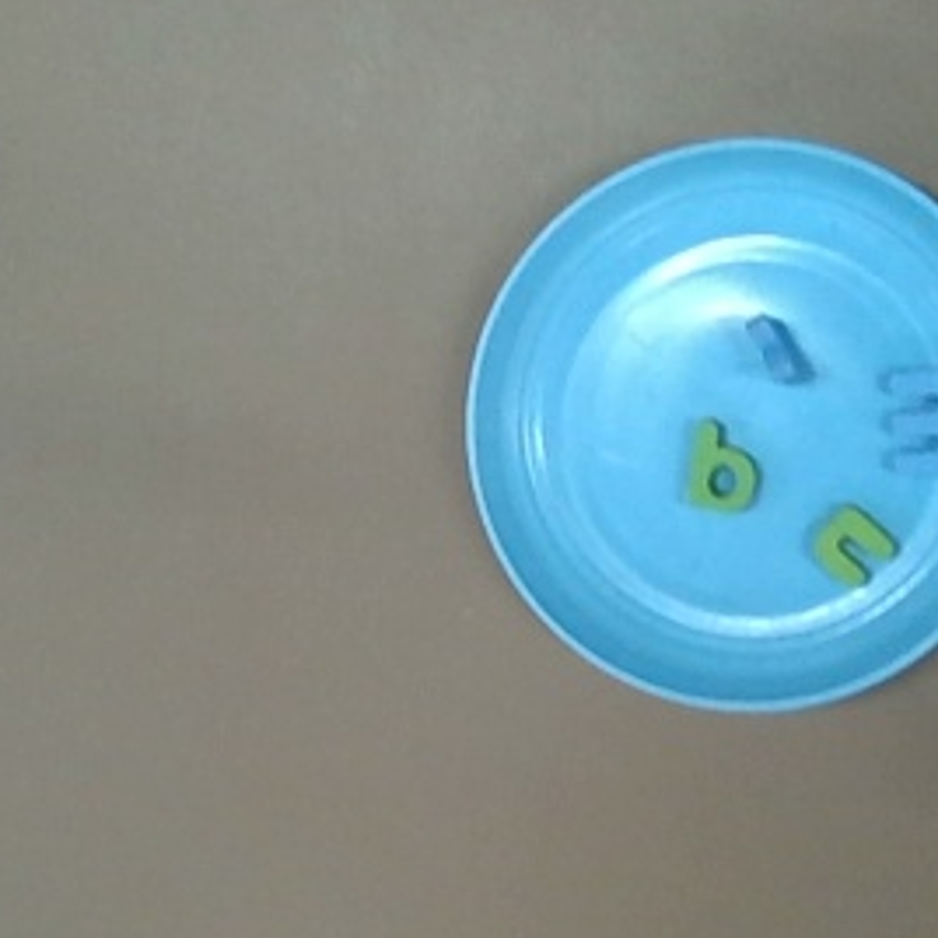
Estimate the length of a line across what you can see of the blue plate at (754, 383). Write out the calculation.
Real size ≈ 19.9 cm
Edge pixels: (754, 141), (754, 708)
Size in pixels = 708 − 141 = 567 px
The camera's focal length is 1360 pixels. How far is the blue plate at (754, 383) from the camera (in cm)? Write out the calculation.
Distance = focal length × real size ÷ size in pixels = 1360 × 19.9 ÷ 567 = 47.7 cm
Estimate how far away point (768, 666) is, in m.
0.498
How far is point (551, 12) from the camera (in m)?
0.487
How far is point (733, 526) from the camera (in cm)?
50.2
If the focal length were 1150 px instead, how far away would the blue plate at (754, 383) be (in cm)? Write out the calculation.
Distance = focal length × real size ÷ size in pixels = 1150 × 19.9 ÷ 567 = 40.4 cm
